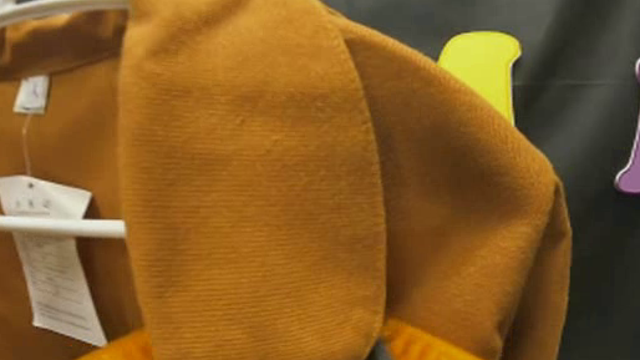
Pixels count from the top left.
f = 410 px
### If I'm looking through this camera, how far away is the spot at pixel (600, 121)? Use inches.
Around 23.2 inches.

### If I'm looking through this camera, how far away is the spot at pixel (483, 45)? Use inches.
Around 24.6 inches.

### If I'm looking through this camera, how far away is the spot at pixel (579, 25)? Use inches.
Around 22.0 inches.

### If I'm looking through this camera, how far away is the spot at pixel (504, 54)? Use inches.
Around 24.4 inches.

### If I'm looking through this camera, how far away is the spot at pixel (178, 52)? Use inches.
Around 3.5 inches.

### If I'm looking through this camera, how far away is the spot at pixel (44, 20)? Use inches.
Around 4.8 inches.

